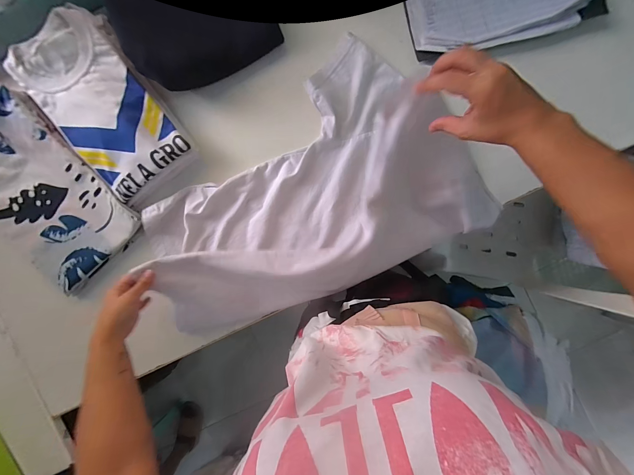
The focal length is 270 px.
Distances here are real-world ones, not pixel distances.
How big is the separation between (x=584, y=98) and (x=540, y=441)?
68.2 centimetres

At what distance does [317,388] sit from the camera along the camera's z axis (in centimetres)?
24.0

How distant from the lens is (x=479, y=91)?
0.251m

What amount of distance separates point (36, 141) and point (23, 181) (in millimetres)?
86

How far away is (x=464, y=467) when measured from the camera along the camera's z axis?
0.141 metres

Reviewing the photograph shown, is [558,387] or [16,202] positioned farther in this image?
[558,387]

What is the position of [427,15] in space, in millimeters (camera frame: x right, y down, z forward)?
(207, -419, 505)

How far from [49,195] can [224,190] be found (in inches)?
13.61

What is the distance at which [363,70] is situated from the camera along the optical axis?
1.662 ft

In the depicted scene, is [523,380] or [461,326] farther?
[523,380]

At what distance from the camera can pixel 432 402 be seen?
0.563ft

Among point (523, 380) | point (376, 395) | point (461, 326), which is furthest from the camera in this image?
point (523, 380)

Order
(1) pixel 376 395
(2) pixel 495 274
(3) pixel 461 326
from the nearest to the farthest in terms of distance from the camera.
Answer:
(1) pixel 376 395, (3) pixel 461 326, (2) pixel 495 274

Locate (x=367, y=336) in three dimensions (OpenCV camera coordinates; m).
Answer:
(0.061, 0.118, 0.320)

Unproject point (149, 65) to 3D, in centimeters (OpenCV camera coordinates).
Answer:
(-28.6, -29.2, 45.6)

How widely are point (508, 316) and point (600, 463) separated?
64.5cm

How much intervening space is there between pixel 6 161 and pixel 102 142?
22.2 centimetres

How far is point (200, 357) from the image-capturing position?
4.051 feet

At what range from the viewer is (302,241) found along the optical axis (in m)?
0.516

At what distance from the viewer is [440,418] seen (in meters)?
0.163

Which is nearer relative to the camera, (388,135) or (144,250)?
(388,135)

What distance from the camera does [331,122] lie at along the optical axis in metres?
0.505

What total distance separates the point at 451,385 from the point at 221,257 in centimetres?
37.4
